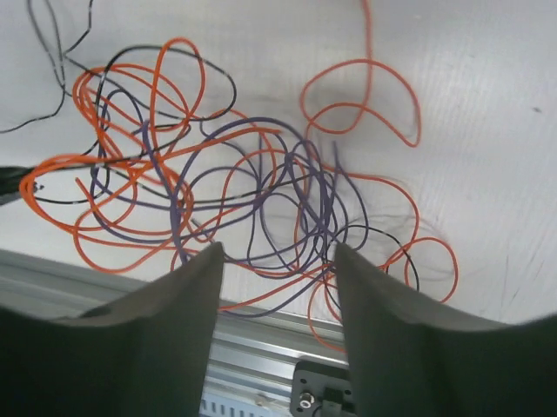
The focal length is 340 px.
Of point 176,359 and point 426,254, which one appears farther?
point 426,254

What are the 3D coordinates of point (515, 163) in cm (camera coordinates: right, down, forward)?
(14.9, -2.9, 21.5)

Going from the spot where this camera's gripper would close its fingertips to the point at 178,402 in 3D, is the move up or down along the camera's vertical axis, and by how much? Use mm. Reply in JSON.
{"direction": "down", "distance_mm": 33}

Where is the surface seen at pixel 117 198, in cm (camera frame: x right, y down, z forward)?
(-14.2, -0.9, 29.1)

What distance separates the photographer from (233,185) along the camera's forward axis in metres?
0.263

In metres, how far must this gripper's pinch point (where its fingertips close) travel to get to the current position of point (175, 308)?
0.071

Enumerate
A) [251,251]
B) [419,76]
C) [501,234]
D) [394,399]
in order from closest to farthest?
[394,399]
[419,76]
[501,234]
[251,251]

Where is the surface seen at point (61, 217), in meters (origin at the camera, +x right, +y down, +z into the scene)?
(-0.206, 0.008, 0.313)

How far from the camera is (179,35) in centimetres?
23.2

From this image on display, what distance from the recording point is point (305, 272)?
281 millimetres

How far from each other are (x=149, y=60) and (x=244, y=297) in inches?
8.08

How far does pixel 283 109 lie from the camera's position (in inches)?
9.24

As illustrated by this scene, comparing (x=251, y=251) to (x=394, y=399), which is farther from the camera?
(x=251, y=251)

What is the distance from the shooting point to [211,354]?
338 millimetres

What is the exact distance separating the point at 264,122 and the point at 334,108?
50 mm

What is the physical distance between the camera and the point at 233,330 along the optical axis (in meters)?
0.321

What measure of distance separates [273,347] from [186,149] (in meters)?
0.195

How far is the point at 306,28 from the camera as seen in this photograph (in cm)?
21.5

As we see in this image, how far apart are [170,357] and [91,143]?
0.825 ft

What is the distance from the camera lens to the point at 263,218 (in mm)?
269

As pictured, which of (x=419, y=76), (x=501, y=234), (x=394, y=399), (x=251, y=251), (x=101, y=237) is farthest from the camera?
(x=101, y=237)

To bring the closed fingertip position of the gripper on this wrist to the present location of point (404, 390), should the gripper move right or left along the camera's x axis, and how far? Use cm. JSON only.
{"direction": "right", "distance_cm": 2.6}

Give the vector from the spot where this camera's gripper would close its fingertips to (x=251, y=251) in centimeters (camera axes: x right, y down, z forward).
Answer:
(-2.4, 1.8, 13.4)

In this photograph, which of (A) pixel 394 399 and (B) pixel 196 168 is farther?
(B) pixel 196 168

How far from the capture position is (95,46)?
0.247 meters

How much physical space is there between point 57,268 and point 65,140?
0.142 metres
